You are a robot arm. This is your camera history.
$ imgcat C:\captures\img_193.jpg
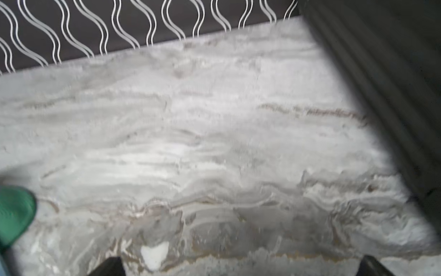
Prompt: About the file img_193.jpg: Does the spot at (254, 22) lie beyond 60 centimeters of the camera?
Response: No.

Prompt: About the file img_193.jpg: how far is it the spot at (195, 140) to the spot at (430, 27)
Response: I'd say 19.7 centimeters.

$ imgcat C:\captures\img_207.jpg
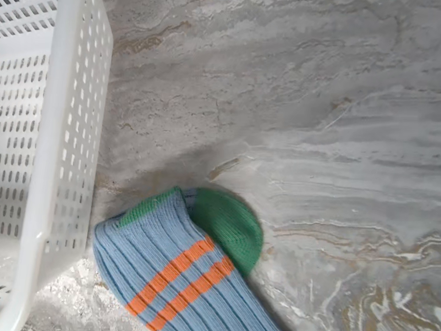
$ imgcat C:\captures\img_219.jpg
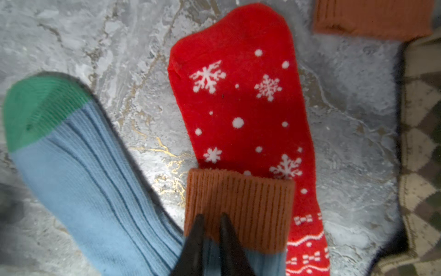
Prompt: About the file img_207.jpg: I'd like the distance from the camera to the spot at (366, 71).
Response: Looks like 22.4 centimeters.

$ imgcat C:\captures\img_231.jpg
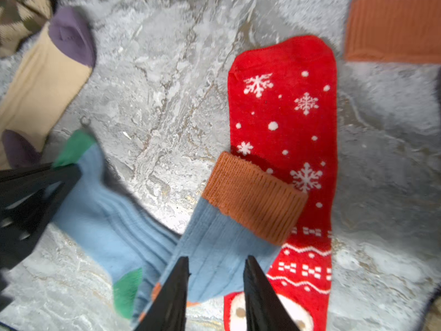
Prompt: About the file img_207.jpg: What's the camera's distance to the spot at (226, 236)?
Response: Roughly 19.6 centimeters.

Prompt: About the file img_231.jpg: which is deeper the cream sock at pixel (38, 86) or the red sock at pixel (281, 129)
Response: The cream sock, it's more distant.

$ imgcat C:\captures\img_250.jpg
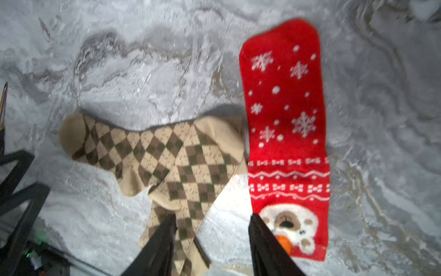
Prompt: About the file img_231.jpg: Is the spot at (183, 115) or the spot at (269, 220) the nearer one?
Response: That would be the spot at (269, 220).

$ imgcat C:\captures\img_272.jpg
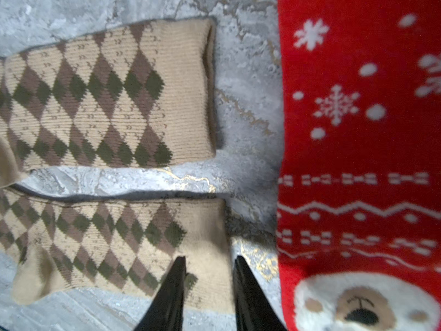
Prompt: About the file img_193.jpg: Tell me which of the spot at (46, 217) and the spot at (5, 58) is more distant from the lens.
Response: It's the spot at (5, 58).

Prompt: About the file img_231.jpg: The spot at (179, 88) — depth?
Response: Its depth is about 17.0 centimeters.

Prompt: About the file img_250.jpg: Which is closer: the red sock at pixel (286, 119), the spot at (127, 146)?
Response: I'd say the red sock at pixel (286, 119).

